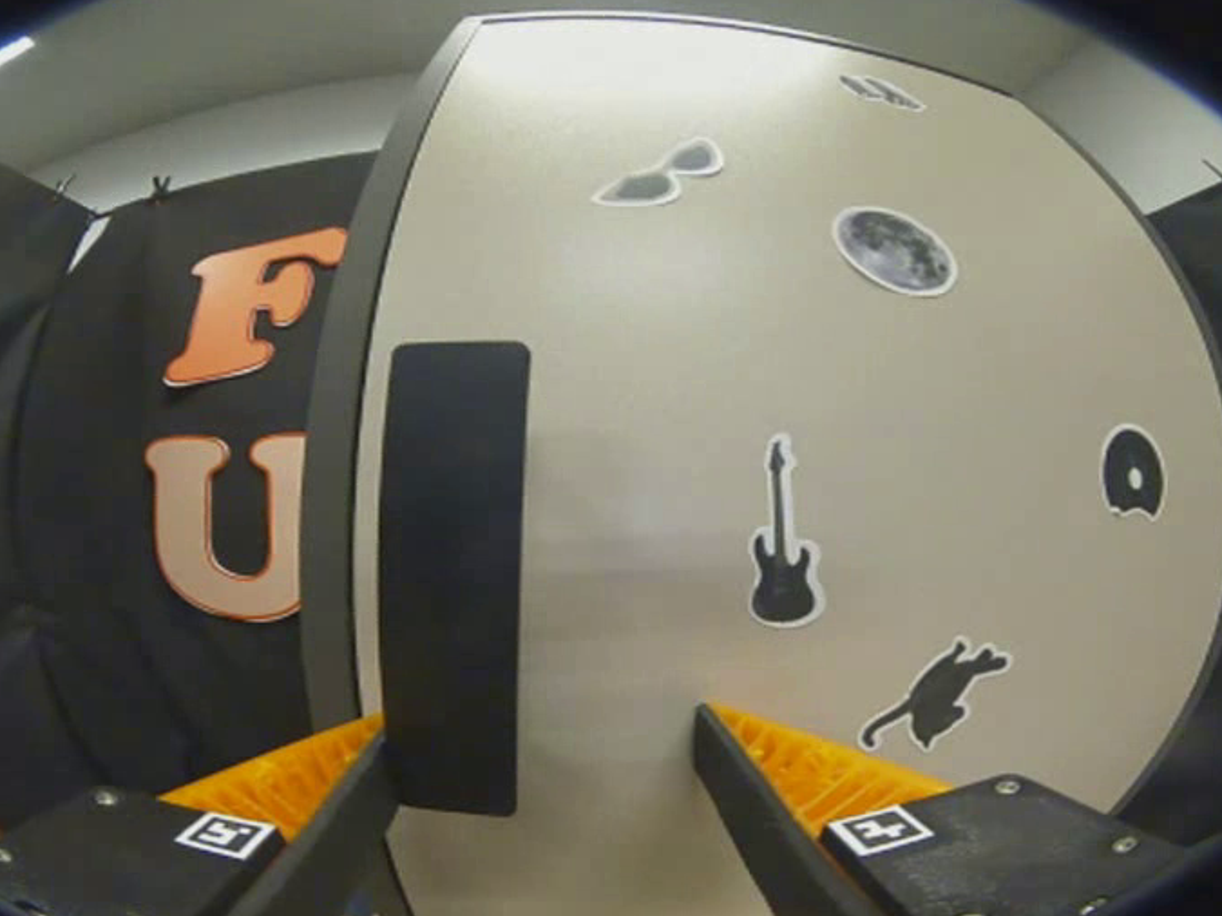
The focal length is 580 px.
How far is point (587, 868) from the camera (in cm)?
15.3
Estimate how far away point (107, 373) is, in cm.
81.7
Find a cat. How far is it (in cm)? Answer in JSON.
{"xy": [936, 692], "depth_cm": 15.9}
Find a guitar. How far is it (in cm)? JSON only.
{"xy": [772, 545], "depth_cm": 16.7}
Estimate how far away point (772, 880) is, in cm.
8.3
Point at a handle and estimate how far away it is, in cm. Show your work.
Pixel: (453, 572)
Edge pixels: (380, 574), (521, 579)
Span in the image = √((521 - 380)² + (579 - 574)²) = 141 px
True span ≈ 3.2 cm
Distance = focal length · true span / span in the image = 580 · 3.2 / 141 = 13.2 cm
